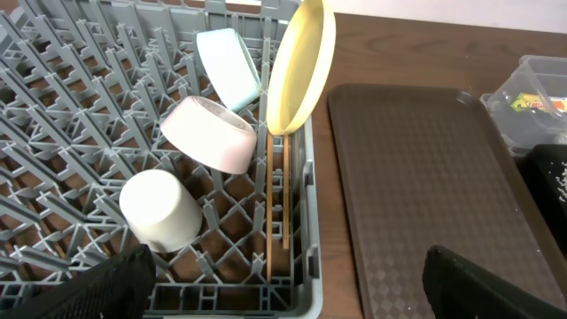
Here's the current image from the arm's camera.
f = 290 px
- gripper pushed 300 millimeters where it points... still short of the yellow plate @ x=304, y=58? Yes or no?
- yes
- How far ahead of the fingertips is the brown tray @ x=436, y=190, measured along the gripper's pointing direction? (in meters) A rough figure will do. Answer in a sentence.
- Looking down the gripper's axis, the fingertips are behind the brown tray @ x=436, y=190 by 0.31 meters.
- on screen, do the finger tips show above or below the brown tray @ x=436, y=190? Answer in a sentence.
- In the photo, the finger tips are below the brown tray @ x=436, y=190.
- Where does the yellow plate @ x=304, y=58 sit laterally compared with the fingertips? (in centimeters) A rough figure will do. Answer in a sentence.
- The sideways correction needed to align the end effector with the yellow plate @ x=304, y=58 is 3 centimeters to the right.
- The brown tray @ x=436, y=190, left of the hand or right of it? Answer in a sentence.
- Relative to the end effector, the brown tray @ x=436, y=190 falls on the right.
